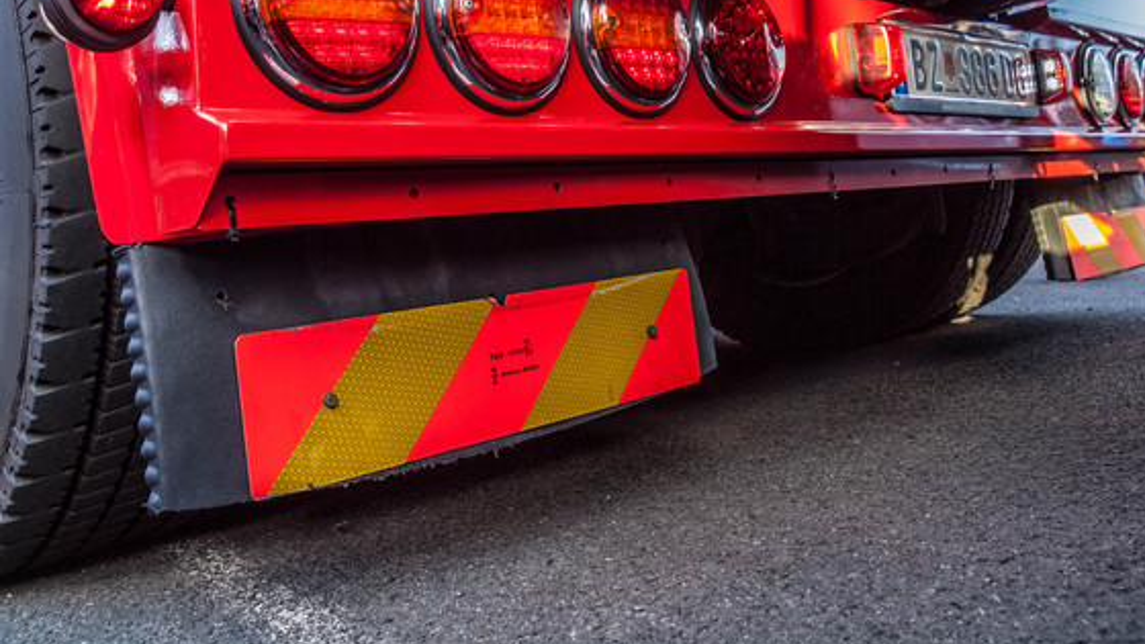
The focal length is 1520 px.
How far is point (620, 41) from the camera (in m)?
1.701
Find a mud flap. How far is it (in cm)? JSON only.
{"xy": [399, 344], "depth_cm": 154.0}
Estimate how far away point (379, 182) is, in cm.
147.5
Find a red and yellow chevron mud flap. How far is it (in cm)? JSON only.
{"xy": [456, 377], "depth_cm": 157.2}
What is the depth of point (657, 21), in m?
1.749
